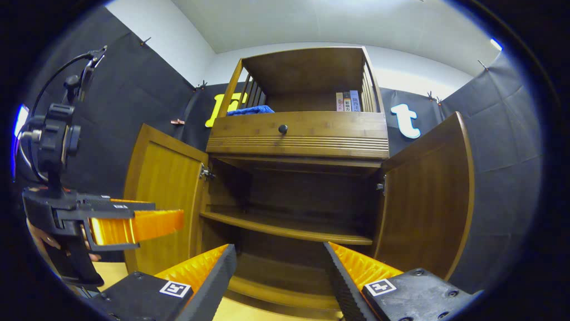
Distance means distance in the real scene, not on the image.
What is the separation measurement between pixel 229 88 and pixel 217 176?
0.412 m

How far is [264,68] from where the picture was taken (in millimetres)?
779

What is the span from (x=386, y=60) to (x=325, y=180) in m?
1.624

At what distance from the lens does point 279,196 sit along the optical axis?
2.448 ft

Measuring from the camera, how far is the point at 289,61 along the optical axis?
716 mm

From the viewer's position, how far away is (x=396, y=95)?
0.934 m

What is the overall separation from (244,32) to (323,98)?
5.174 feet

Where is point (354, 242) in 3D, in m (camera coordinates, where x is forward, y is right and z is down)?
(0.369, 0.173, 0.223)

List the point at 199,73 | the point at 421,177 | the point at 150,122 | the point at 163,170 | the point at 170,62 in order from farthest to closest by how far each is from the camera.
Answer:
1. the point at 199,73
2. the point at 170,62
3. the point at 150,122
4. the point at 163,170
5. the point at 421,177

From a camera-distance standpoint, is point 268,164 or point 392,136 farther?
point 392,136

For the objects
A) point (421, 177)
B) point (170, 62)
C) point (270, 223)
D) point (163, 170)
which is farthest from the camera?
point (170, 62)

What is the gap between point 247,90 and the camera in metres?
0.930

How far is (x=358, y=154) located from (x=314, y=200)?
0.363 meters

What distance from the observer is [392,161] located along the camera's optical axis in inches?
13.01

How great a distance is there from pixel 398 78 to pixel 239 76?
1.356 meters

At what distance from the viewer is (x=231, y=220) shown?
18.62 inches

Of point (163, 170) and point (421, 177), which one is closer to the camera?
point (421, 177)

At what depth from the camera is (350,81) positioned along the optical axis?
76.8 centimetres

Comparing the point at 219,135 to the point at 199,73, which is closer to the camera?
the point at 219,135

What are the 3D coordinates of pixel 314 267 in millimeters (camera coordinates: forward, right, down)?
(650, 139, 536)

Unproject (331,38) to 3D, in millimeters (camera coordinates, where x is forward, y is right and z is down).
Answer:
(1505, 540, -1548)

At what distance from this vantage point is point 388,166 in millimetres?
347

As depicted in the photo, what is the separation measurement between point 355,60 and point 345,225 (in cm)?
78.1
